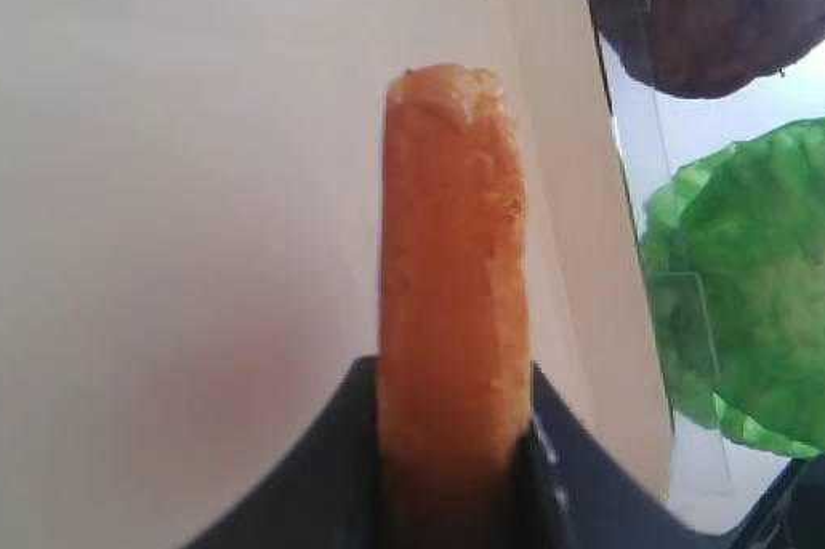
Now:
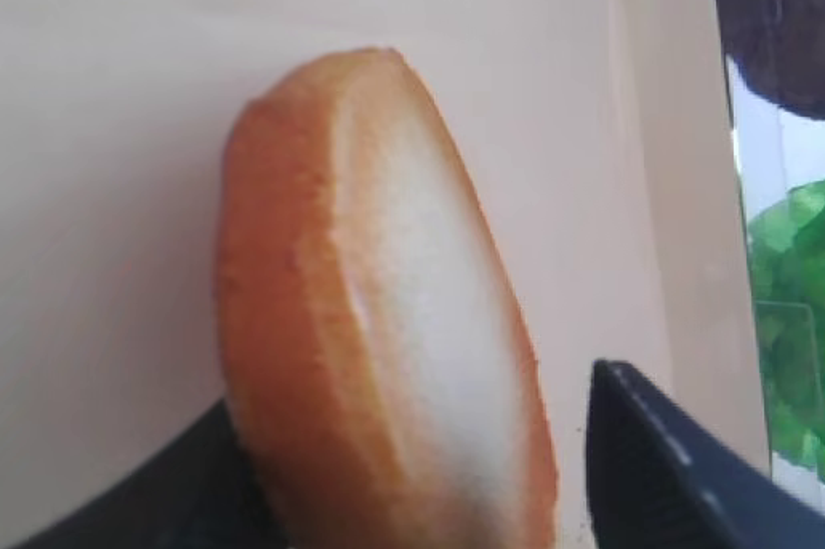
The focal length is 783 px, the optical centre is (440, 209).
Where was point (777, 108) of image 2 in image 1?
[653, 90]
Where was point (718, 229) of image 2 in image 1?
[607, 205]
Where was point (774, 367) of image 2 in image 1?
[674, 334]
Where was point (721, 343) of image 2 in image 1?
[619, 312]
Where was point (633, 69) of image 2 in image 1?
[518, 60]
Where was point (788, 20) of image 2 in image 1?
[656, 7]
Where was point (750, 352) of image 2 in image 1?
[645, 318]
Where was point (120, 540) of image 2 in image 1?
on the gripper
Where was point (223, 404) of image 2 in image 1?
on the gripper
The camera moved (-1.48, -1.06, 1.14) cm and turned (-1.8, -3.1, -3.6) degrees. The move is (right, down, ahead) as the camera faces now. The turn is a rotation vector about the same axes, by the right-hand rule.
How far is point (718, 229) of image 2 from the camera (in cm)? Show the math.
Same point in image 1: (607, 205)
Lens distortion: small
Corrected for the turn = (607, 205) rotated by (1.8, 3.1, 3.6) degrees = (653, 192)
Disparity in x = 653 - 718 = -65 px
Pixels from centre = 653 - 440 = 213 px
Depth = (focal length * move right - pixels from centre * move ahead) / disparity = (783 * (-1.48) - 213 * 1.14) / (-65) = (-1158.84 - 242.82) / (-65) = -1401.66 / (-65) = 21.6 cm
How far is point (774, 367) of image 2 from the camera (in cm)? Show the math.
Same point in image 1: (674, 334)
Lens distortion: small
Corrected for the turn = (674, 334) rotated by (1.8, 3.1, 3.6) degrees = (712, 327)
Disparity in x = 712 - 774 = -62 px
Pixels from centre = 712 - 440 = 272 px
Depth = (focal length * move right - pixels from centre * move ahead) / disparity = (783 * (-1.48) - 272 * 1.14) / (-62) = (-1158.84 - 310.08) / (-62) = -1468.92 / (-62) = 23.7 cm
